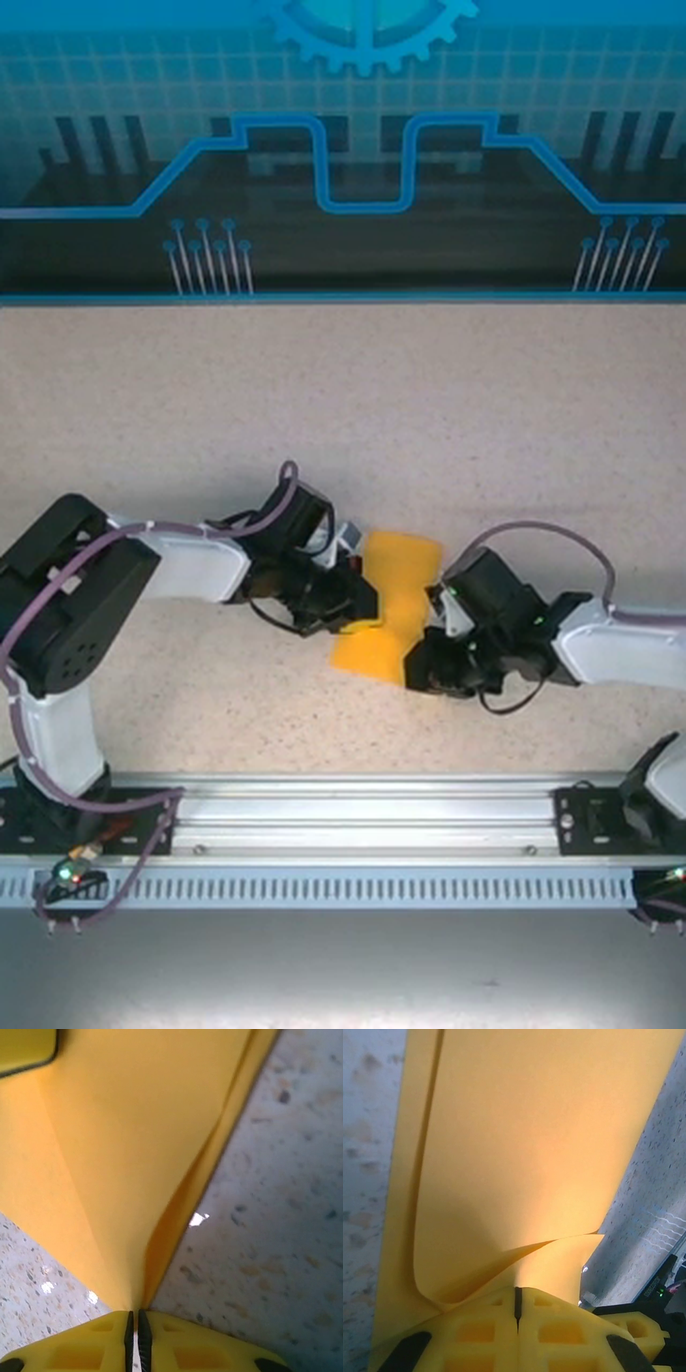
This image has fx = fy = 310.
- the paper @ (132, 1136) forward separation from the fingertips along the approach axis: 7 millimetres
- in-plane offset from the tool axis to the paper @ (132, 1136): Left by 2 millimetres, up by 55 millimetres
